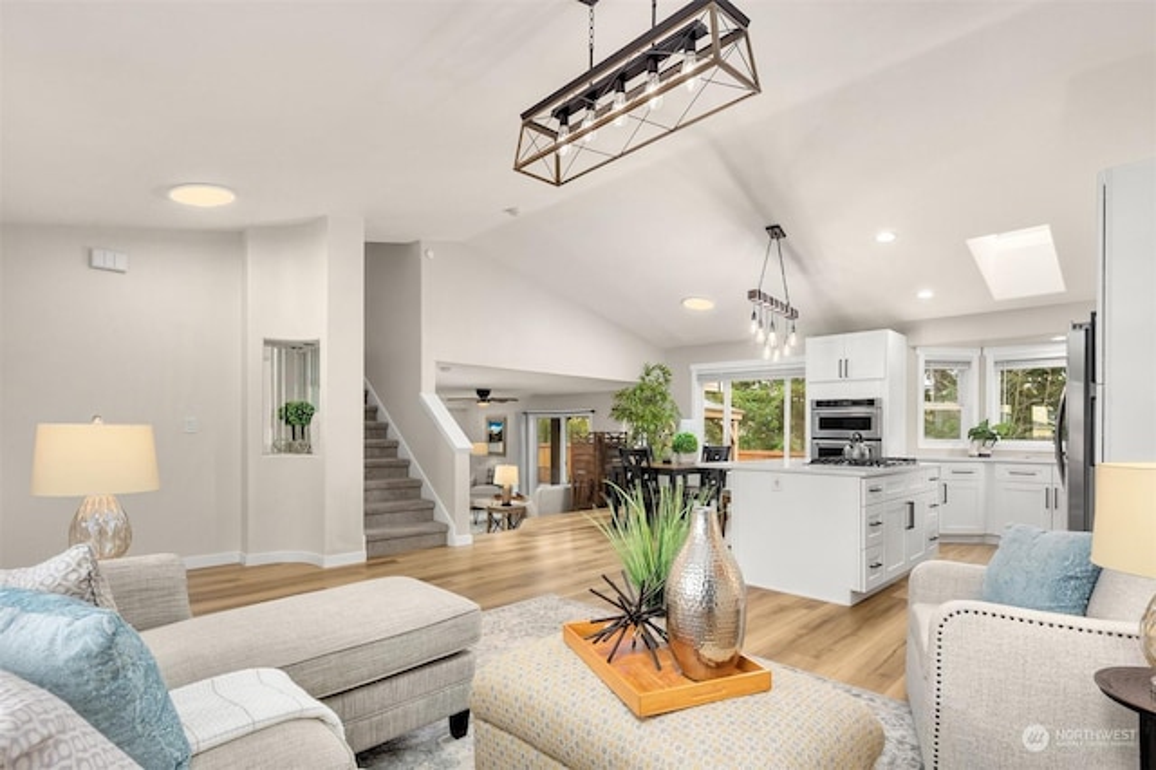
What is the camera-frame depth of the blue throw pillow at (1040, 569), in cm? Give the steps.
Edge pixels: (985, 571), (1100, 571)
True size across the line of sight ≈ 33.6 cm
Size in the image = 1100 - 985 = 115 px
Focal length ≈ 660 px
Distance from the camera = focal length × true size / size in the image = 660 × 33.6 / 115 = 192.8 cm
